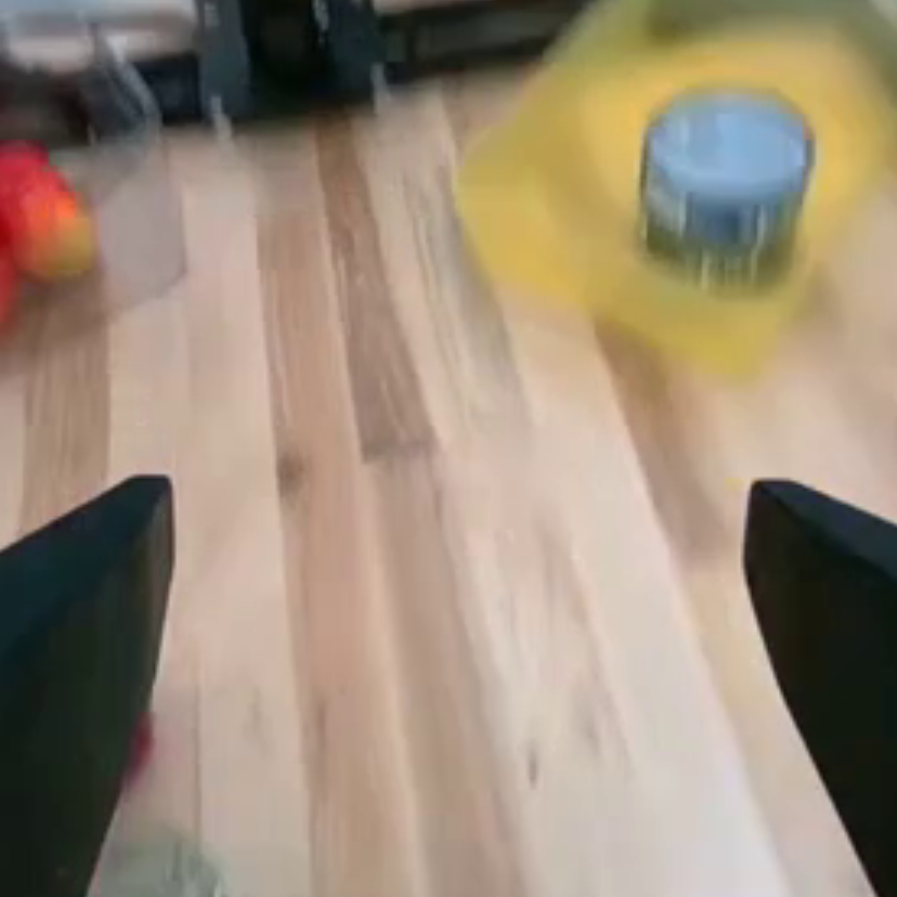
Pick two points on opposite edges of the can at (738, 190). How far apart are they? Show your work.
True size ≈ 8.0 cm
Opposite edges: (641, 190), (804, 190)
Size in the image = 804 − 641 = 163 px
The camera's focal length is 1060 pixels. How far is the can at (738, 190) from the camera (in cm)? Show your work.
Distance = focal length × true size / size in the image = 1060 × 8.0 / 163 = 52.0 cm
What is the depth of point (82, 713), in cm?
8.2
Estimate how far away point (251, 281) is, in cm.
61.9
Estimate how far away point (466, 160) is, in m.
0.566
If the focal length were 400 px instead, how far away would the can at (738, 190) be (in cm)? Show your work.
Distance = focal length × true size / size in the image = 400 × 8.0 / 163 = 19.6 cm
